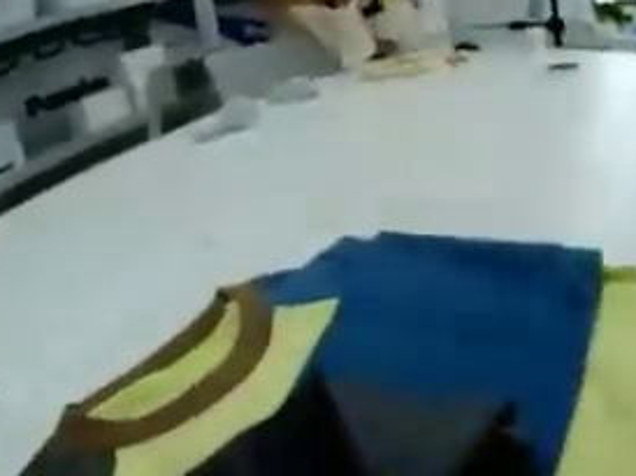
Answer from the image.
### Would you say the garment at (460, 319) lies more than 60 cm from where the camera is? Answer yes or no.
No.

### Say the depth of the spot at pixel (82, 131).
209.0 cm.

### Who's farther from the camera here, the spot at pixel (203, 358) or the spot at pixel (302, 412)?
The spot at pixel (203, 358).

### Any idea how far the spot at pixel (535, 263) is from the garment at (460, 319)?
6.0 cm.

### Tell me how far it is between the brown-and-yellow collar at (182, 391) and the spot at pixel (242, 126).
68.9 cm.

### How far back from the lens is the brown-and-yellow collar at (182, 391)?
22.0 cm.

